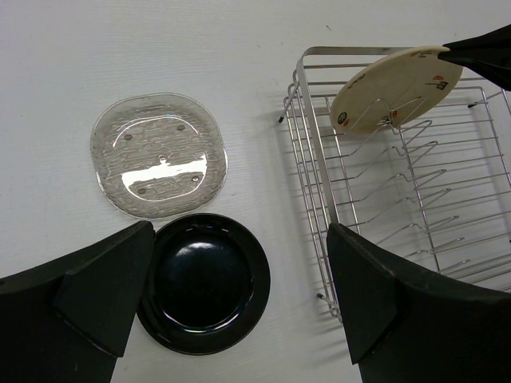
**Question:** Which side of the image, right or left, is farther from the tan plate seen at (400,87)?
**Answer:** Left.

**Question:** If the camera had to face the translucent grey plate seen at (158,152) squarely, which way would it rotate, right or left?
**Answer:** Left.

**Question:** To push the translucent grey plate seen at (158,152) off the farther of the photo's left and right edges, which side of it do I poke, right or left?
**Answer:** Left.

